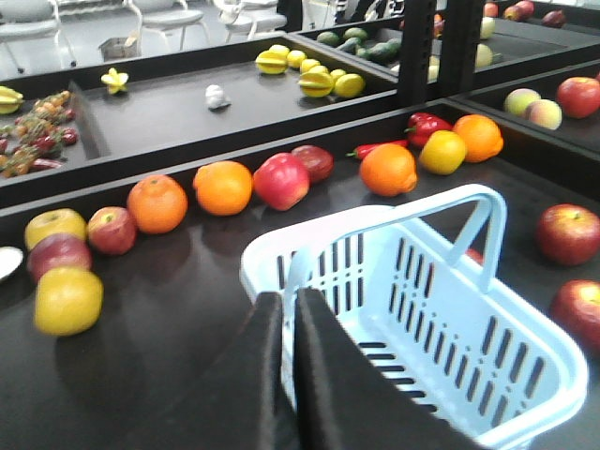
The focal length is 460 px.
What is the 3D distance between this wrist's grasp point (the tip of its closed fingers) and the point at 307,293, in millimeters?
12

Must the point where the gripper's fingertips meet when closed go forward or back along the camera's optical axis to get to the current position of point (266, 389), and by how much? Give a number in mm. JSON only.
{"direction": "back", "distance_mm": 48}

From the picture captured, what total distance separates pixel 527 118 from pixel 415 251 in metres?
0.660

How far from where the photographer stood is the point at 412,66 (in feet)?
3.238

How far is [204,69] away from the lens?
5.037 feet

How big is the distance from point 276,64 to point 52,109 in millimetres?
647

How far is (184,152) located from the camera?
890mm

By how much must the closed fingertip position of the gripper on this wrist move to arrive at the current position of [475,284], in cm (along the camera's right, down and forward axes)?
(16.7, 4.2, 29.5)

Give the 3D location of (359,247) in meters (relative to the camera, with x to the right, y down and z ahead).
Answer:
(0.081, 0.050, 0.531)

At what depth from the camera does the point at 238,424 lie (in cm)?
6.2

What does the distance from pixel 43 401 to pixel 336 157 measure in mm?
647

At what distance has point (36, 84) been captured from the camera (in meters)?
1.322

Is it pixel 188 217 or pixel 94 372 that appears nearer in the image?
pixel 94 372

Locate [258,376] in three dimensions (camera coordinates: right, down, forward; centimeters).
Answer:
(-0.5, 2.9, 7.6)

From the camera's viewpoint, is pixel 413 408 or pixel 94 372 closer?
pixel 413 408

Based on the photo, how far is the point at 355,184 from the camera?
86.3 cm

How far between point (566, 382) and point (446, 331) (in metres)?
0.136

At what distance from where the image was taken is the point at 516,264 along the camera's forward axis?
65.0 cm

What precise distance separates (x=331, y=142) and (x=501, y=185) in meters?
0.320

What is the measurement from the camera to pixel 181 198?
2.436ft

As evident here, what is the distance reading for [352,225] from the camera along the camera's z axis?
313 millimetres

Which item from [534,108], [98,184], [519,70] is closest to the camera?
[98,184]

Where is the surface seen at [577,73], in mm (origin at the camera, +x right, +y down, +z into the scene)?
(740, -335, 1198)

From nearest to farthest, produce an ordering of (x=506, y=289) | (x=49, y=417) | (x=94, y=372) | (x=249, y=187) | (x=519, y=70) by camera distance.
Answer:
(x=506, y=289), (x=49, y=417), (x=94, y=372), (x=249, y=187), (x=519, y=70)

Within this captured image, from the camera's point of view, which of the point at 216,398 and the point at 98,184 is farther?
the point at 98,184

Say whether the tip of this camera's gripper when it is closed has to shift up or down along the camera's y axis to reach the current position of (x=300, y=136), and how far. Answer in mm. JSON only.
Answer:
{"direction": "up", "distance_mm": 161}

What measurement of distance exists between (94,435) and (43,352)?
14.4 centimetres
